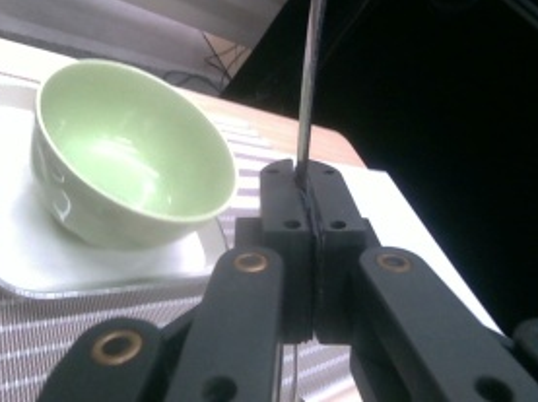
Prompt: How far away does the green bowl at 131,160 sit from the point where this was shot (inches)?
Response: 11.6

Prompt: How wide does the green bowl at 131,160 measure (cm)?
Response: 11.8

